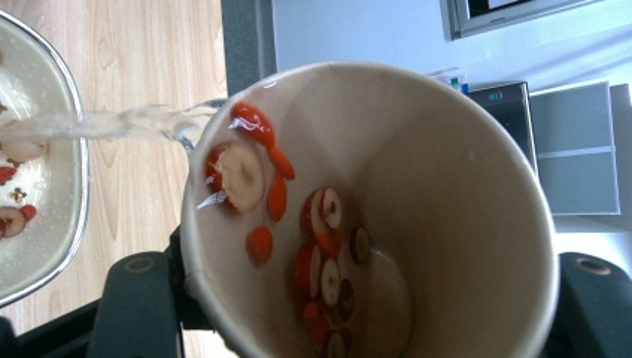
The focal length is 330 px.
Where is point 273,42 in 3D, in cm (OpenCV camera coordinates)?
(-21.4, -70.0, 166.0)

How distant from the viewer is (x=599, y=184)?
5.155 feet

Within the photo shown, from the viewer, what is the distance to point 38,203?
0.580 ft

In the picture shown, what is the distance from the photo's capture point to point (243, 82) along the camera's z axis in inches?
59.35

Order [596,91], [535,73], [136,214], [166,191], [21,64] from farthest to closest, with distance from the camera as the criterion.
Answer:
[596,91] > [535,73] > [166,191] > [136,214] > [21,64]

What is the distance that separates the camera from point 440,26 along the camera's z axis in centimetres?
128.7

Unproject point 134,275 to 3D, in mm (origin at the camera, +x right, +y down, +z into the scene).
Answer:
(-36, 19, 64)

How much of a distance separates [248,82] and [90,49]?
4.177 ft

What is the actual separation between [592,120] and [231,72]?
5.675 ft

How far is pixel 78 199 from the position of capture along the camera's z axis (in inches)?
6.93

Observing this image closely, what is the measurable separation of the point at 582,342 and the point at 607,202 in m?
2.053

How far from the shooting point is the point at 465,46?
1254 millimetres

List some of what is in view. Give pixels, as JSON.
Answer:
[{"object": "tilted paper cup", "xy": [373, 217]}]

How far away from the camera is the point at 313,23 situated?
5.091 feet

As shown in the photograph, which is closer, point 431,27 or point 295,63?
point 431,27

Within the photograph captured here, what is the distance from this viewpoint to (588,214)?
1610 millimetres

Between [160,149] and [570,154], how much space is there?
6.289ft

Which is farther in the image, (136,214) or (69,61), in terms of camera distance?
(136,214)
